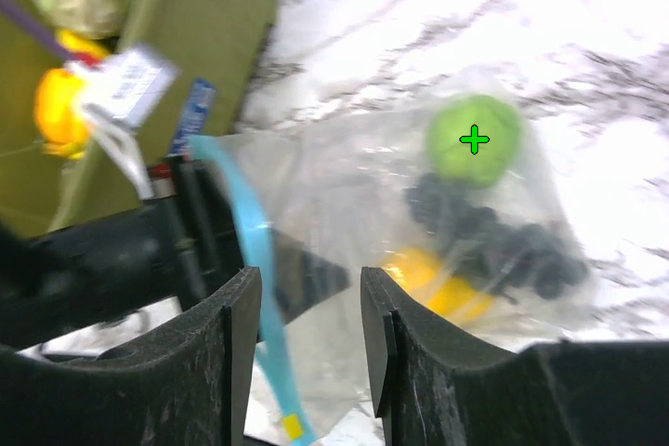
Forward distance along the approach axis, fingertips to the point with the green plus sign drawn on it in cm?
14.3 centimeters.

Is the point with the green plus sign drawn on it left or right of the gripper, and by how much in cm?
Right: 10.9 centimeters.

